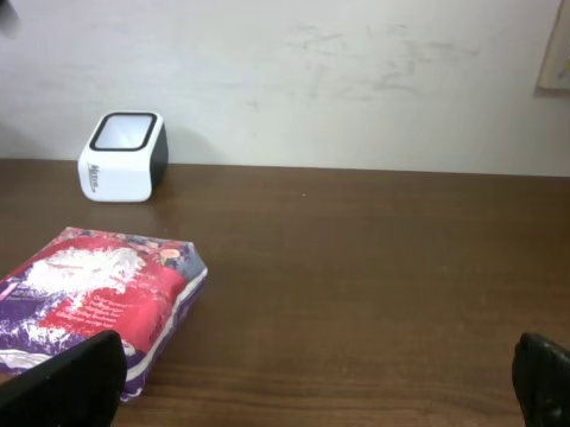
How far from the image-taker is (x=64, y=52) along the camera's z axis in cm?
57.5

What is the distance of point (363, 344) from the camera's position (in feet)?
1.013

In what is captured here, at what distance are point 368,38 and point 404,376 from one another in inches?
17.50

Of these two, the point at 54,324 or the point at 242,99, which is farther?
the point at 242,99

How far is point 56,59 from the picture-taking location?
581mm

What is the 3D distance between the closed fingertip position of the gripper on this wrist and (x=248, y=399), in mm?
202

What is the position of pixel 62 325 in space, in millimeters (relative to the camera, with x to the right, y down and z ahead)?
(-139, 71, 253)

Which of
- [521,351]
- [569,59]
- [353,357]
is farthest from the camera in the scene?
[569,59]

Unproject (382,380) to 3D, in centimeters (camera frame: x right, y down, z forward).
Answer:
(7.3, 12.3, 28.0)

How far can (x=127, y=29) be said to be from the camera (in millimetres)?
551

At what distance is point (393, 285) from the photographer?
0.372 meters

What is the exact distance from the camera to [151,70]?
1.892 feet

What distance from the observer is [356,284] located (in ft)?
1.228

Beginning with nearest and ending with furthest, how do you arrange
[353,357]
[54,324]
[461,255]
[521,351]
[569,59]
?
[521,351] → [54,324] → [353,357] → [461,255] → [569,59]

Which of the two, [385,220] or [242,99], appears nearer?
[385,220]

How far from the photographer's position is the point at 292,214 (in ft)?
1.631

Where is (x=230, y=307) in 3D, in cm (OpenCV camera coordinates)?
(-4.7, 8.4, 35.0)

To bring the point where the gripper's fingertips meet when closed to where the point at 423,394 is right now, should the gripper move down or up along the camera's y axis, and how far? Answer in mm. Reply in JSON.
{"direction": "down", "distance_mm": 95}

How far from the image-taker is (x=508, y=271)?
0.390 m

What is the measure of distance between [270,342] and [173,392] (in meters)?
0.079

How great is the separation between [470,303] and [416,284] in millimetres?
53

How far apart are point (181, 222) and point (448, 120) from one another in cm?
42.0

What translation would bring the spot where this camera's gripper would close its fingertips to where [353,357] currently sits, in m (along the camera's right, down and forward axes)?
(0.047, 0.079, 0.204)

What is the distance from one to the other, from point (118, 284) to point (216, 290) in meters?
0.107

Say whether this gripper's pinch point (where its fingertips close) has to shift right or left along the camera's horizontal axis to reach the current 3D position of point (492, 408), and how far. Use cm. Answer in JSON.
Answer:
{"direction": "right", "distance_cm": 13.7}

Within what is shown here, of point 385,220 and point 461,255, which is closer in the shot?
point 461,255

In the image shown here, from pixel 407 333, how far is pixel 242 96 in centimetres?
42.0
